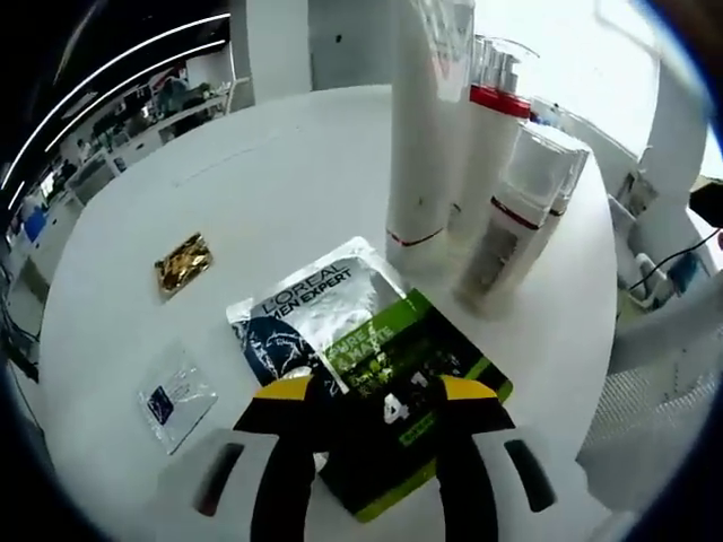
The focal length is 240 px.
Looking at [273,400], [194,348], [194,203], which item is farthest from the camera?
[194,203]

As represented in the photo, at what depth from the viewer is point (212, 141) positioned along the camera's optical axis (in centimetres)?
43.8

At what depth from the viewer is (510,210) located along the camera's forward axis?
0.090 m

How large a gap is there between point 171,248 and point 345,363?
0.223m

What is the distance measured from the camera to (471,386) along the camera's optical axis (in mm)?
82

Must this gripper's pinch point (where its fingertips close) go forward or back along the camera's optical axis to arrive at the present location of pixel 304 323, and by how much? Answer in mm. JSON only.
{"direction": "forward", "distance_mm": 19}

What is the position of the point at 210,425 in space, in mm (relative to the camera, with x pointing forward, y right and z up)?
(98, -94, -94)

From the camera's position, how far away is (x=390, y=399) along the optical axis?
0.113m

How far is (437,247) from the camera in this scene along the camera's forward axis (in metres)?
0.164

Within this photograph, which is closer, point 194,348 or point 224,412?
point 224,412

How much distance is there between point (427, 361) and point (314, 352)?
0.065 meters

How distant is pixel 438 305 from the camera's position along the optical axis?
15.5 cm

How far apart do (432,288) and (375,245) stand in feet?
0.190

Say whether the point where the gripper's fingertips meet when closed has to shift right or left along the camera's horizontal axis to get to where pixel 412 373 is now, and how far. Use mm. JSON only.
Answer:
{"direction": "right", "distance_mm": 29}

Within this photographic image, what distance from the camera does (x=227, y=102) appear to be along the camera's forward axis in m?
1.090

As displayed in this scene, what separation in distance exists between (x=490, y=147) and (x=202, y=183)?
37.1 centimetres

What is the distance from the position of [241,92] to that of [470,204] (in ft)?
6.773

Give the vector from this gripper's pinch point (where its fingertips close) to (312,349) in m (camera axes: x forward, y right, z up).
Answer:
(0.008, -0.029, 0.004)

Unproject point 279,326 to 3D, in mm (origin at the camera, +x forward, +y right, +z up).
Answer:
(141, -55, -36)

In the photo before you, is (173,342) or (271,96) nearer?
(173,342)

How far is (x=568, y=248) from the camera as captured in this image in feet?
0.655

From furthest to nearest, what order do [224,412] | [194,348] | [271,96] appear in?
1. [271,96]
2. [194,348]
3. [224,412]

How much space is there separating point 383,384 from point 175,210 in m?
0.329

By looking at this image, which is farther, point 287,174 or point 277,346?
point 287,174

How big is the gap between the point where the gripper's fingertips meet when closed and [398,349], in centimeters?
2.3

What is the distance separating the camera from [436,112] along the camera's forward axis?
8.6cm

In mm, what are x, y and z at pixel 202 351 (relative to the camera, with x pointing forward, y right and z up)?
(129, -112, -56)
